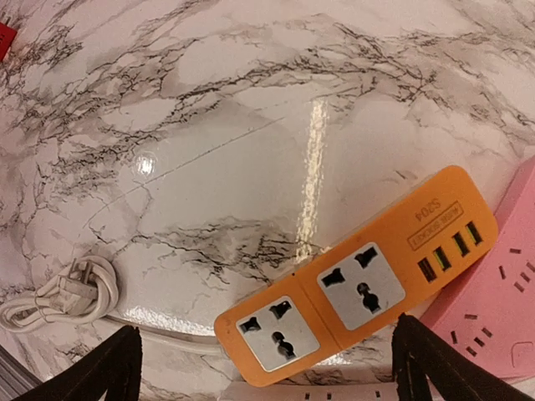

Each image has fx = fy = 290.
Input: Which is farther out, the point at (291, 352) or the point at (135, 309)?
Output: the point at (135, 309)
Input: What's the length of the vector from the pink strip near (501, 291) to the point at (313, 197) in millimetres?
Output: 122 millimeters
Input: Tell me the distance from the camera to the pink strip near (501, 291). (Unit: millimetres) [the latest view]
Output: 107 millimeters
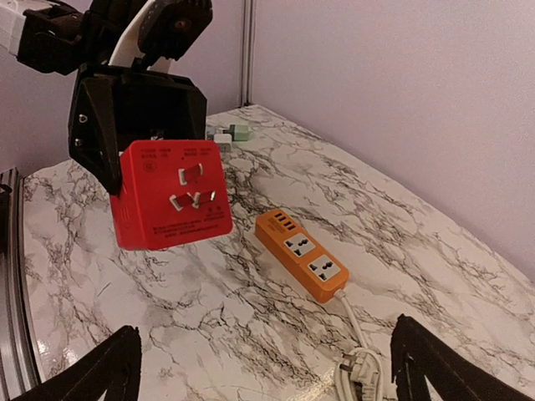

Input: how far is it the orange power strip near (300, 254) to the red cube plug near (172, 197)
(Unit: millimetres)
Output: 259 millimeters
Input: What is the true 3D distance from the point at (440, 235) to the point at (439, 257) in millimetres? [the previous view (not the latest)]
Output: 11 millimeters
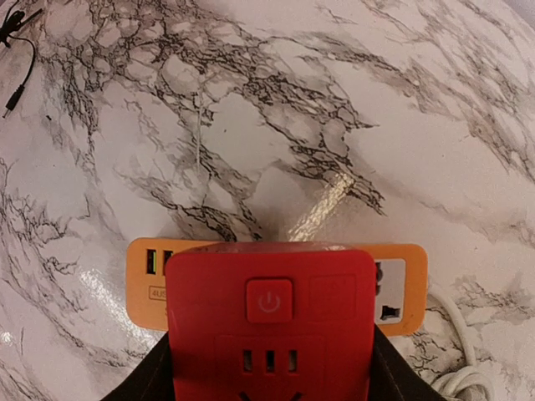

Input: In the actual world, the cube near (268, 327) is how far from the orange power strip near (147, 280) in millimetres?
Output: 87 millimeters
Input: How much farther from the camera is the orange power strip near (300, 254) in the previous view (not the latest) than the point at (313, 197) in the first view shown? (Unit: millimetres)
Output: 211 millimeters
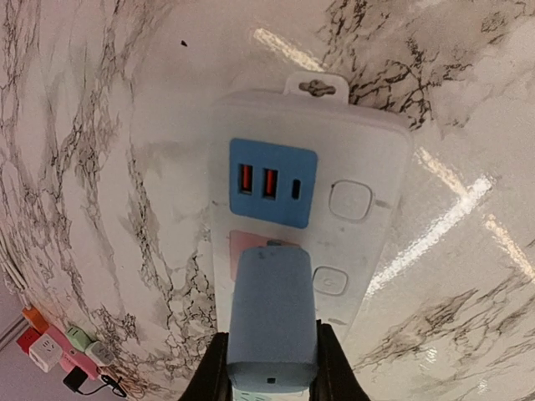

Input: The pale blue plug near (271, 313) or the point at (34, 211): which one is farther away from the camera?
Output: the point at (34, 211)
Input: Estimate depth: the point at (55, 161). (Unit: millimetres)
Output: 203 millimeters
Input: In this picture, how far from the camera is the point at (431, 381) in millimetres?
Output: 179 millimeters
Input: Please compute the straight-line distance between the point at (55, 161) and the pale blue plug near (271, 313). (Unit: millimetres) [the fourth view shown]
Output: 225 millimeters
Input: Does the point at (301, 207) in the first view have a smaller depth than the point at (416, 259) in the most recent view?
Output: no
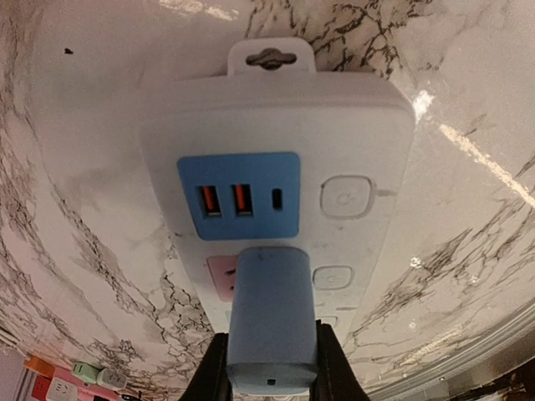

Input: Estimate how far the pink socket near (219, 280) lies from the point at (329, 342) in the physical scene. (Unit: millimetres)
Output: 51 millimeters
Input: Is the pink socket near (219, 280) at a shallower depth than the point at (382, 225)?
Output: no
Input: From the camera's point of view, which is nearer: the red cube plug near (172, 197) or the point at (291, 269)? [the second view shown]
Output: the red cube plug near (172, 197)
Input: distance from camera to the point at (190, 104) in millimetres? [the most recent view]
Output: 69 millimeters
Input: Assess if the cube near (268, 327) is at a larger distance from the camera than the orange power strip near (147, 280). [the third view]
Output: no
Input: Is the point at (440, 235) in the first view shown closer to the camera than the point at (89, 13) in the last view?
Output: no
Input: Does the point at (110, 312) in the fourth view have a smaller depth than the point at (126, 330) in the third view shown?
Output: no
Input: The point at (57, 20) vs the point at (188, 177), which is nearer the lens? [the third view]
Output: the point at (188, 177)
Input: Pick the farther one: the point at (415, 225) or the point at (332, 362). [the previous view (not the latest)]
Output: the point at (415, 225)
